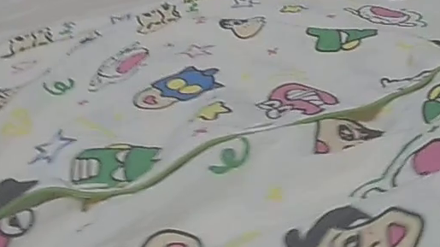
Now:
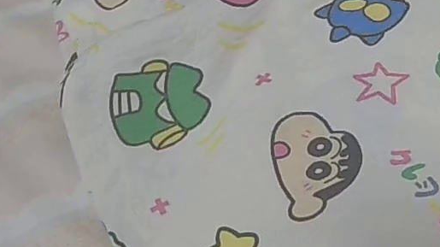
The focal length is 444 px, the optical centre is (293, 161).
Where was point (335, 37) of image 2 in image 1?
out of view
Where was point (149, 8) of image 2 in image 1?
out of view
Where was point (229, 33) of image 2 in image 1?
out of view
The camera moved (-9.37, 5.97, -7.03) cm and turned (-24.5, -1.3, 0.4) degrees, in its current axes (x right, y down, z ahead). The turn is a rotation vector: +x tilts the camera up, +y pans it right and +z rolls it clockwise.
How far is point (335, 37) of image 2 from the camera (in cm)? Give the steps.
Same point in image 1: out of view, so can't triangulate
Depth ≈ 21.9 cm
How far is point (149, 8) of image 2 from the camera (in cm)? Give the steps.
Same point in image 1: out of view, so can't triangulate
Depth ≈ 23.4 cm
